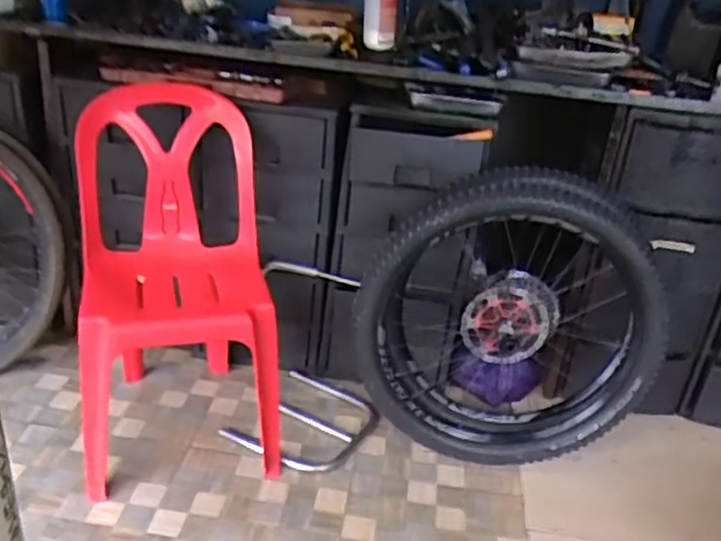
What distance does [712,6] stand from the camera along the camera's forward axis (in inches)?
68.79

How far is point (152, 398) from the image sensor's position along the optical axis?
181.9 centimetres

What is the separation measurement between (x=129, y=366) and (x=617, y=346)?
4.080 feet

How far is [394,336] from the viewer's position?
1578mm

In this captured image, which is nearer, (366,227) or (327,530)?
(327,530)

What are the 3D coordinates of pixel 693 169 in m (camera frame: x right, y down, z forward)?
(0.774, -0.236, 1.612)

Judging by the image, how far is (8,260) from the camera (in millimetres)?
1863

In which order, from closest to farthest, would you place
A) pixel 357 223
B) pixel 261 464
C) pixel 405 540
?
pixel 405 540 → pixel 261 464 → pixel 357 223

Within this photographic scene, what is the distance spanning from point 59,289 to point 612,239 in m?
1.342

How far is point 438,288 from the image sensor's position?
5.629 ft

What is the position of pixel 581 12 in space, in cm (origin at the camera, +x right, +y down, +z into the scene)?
(52.0, -60.6, 162.7)

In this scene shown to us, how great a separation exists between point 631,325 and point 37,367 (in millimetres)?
1531

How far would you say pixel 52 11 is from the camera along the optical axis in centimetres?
169.9

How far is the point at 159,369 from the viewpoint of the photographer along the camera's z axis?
190.7 cm

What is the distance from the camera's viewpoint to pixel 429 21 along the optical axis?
1859 millimetres

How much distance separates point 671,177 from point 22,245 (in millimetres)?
1679

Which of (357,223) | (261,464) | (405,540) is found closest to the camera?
(405,540)

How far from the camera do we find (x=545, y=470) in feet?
5.542

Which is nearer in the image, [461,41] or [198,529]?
[198,529]

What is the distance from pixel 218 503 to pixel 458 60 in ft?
3.707

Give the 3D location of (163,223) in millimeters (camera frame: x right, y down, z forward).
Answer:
(-467, -111, 1640)

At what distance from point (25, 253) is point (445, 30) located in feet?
4.149
